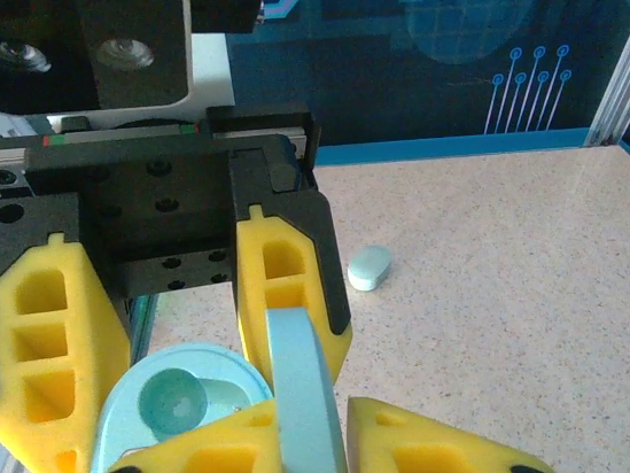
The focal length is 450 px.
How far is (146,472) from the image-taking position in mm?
61

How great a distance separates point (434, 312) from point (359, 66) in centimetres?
39.7

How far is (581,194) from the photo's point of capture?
2.091 ft

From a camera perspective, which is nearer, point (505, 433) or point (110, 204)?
point (110, 204)

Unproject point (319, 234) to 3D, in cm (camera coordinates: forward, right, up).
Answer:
(12.0, 0.1, 0.0)

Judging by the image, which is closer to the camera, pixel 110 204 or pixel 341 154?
pixel 110 204

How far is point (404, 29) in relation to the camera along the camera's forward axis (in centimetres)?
65.5

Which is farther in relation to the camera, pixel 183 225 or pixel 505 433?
pixel 505 433

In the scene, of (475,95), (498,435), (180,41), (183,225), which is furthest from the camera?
(475,95)

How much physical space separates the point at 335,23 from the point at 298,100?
0.409ft

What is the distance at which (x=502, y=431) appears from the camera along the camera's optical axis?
0.393 meters

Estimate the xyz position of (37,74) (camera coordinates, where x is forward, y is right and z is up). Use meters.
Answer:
(0.083, -0.051, 0.030)

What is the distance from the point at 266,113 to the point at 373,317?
1.260 feet

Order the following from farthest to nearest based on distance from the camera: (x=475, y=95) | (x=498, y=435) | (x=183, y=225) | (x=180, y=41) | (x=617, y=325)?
(x=475, y=95)
(x=617, y=325)
(x=498, y=435)
(x=183, y=225)
(x=180, y=41)

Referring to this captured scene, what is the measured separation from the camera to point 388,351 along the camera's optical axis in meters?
0.458

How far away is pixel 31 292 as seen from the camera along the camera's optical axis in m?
0.104

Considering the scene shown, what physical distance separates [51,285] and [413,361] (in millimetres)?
397

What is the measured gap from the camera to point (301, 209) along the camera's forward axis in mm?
121

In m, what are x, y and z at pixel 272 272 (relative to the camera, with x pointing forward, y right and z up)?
(0.123, -0.012, -0.010)

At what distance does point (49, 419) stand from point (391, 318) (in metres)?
0.419

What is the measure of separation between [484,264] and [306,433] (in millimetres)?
520

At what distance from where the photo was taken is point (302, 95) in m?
0.709

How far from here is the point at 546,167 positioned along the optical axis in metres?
0.690
